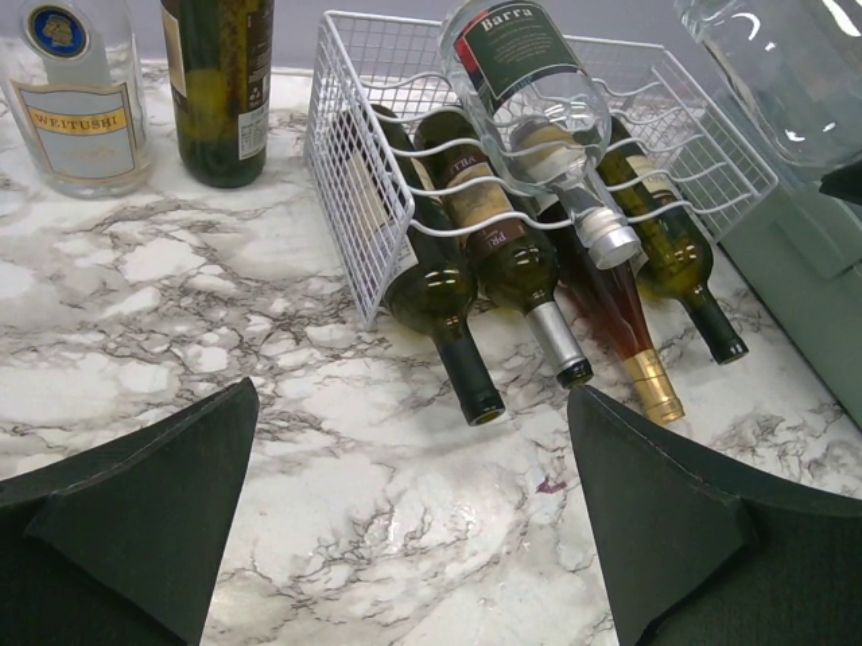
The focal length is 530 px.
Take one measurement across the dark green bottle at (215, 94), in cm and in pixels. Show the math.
Real size ≈ 7.1 cm
Endpoints: (173, 94), (268, 94)
Size in pixels = 268 − 173 = 95 px
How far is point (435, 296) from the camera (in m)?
0.390
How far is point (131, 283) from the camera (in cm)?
39.6
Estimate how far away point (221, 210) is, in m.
0.457
